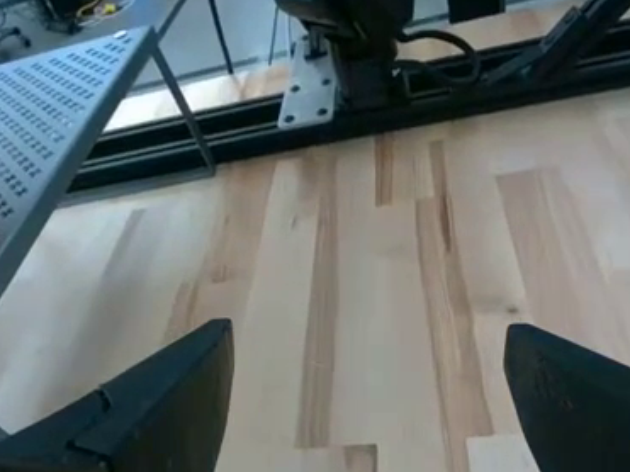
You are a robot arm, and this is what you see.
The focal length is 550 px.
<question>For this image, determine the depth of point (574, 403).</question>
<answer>0.081m</answer>
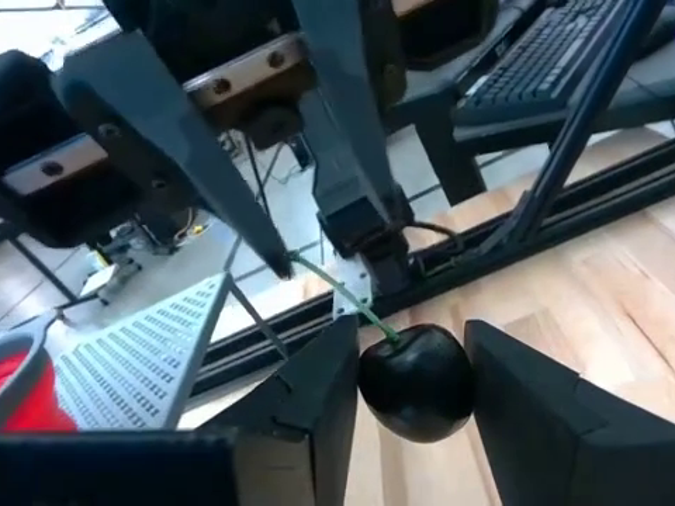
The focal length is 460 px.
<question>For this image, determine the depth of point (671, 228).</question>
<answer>0.398m</answer>
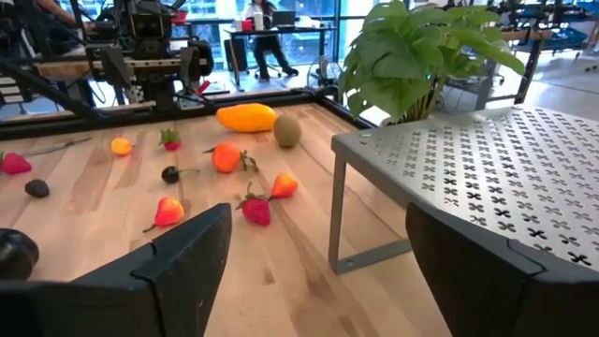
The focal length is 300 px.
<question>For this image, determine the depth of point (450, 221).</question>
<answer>0.086m</answer>
